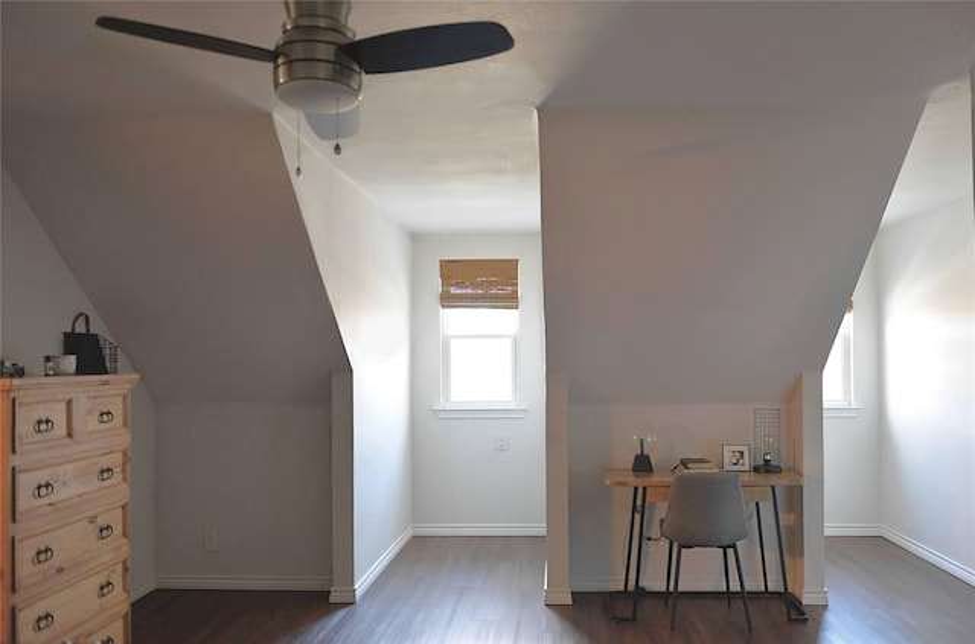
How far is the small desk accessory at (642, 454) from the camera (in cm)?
464.5
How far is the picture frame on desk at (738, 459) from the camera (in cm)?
471.9
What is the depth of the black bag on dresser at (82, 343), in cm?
411.7
